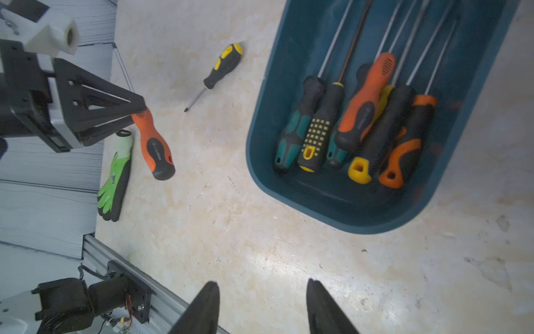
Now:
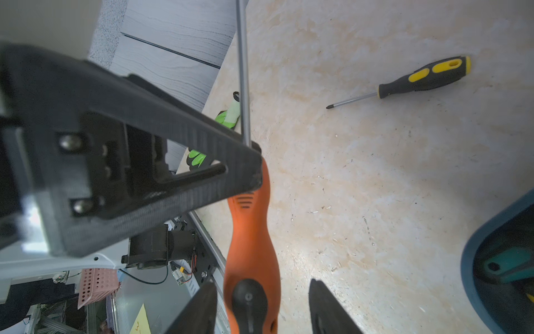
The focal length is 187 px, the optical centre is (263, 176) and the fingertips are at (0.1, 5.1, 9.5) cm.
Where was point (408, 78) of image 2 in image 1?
[214, 68]
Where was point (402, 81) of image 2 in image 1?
[213, 71]
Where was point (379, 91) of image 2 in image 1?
[205, 85]
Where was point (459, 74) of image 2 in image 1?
[236, 54]
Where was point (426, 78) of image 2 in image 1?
[221, 64]
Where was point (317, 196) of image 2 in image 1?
[199, 180]
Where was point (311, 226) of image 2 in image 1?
[203, 205]
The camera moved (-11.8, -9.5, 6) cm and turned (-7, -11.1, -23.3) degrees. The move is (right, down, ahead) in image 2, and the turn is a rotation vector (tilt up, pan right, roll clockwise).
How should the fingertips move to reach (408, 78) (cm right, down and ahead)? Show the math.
Same point in image 1: (214, 68)
Lens distortion: small
Corrected for the turn = (214, 68) rotated by (7, 11.1, 23.3) degrees = (302, 32)
Parallax in x = 302 - 408 = -106 px
Pixels from centre = 302 - 263 = 39 px
Depth = (focal length × move right - pixels from centre × move ahead) / parallax = (187 × (-11.8) - 39 × 6) / (-106) = (-2206.6 - 234) / (-106) = -2440.6 / (-106) = 23.0 cm
Right of the camera ≈ 17.9 cm
Down from the camera ≈ -11.2 cm
Offset = (right, down, depth) - fingertips = (17.9, -11.2, 23.0) - (0.1, 5.1, 9.5) = (17.8, -16.3, 13.5) cm
Between the fingers? no
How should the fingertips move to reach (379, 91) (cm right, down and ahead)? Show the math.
Same point in image 1: (205, 85)
Lens distortion: small
Corrected for the turn = (205, 85) rotated by (7, 11.1, 23.3) degrees = (286, 48)
Parallax in x = 286 - 379 = -93 px
Pixels from centre = 286 - 263 = 23 px
Depth = (focal length × move right - pixels from centre × move ahead) / parallax = (187 × (-11.8) - 23 × 6) / (-93) = (-2206.6 - 138) / (-93) = -2344.6 / (-93) = 25.2 cm
Right of the camera ≈ 15.7 cm
Down from the camera ≈ -10.7 cm
Offset = (right, down, depth) - fingertips = (15.7, -10.7, 25.2) - (0.1, 5.1, 9.5) = (15.6, -15.8, 15.7) cm
Between the fingers? no
